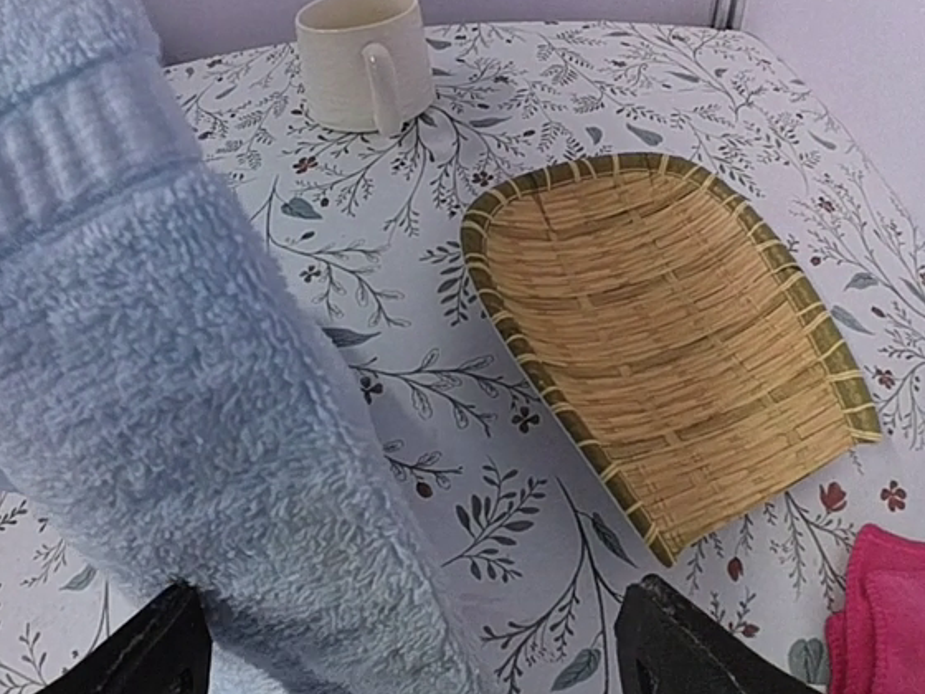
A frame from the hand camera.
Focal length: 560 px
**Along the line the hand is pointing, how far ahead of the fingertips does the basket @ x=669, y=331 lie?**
Approximately 170 millimetres

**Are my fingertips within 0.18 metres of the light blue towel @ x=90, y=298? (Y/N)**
Y

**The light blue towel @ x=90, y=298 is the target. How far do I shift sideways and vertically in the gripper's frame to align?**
Left: 47 millimetres; up: 60 millimetres

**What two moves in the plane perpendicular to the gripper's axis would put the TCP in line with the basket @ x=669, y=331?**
Right: 130 millimetres; down: 23 millimetres

